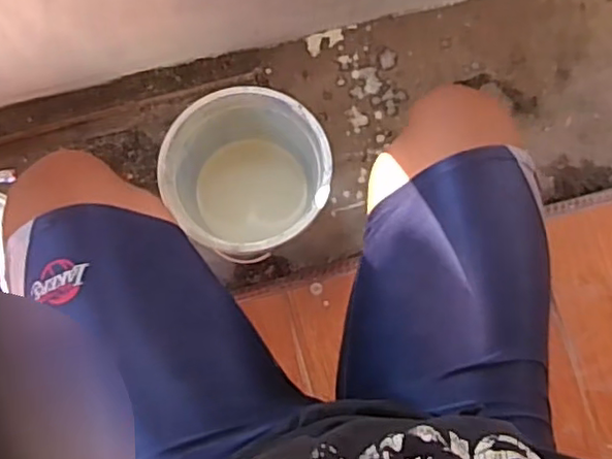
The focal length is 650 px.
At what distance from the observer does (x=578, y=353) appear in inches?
38.81

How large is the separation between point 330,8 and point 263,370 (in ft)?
1.963

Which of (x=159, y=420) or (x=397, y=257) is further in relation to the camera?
(x=397, y=257)

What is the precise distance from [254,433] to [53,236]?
273mm

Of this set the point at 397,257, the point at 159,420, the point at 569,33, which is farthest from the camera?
the point at 569,33

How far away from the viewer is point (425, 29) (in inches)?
43.19

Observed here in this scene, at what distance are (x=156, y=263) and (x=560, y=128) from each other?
0.728m

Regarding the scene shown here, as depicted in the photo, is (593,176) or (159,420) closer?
(159,420)

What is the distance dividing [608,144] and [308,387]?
2.037 feet

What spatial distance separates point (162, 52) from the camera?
1001 millimetres

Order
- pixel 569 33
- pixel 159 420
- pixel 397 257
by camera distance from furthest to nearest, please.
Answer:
pixel 569 33, pixel 397 257, pixel 159 420

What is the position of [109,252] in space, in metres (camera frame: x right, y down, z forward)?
(-0.192, 0.022, 0.637)

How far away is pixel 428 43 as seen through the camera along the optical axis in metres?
1.093

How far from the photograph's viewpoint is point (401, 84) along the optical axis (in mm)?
1081

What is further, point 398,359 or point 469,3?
point 469,3

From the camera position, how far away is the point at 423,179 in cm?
67.0

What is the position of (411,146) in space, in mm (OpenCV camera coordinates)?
(113, -89, 697)

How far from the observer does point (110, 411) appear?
22.83 inches

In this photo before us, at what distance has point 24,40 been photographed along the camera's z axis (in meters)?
0.838

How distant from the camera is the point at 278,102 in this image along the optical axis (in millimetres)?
881

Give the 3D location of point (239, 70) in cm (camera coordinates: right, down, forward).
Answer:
(-10.7, -25.7, 104.6)

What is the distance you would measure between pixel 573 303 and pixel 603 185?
20.6 centimetres

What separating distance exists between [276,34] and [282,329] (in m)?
0.471
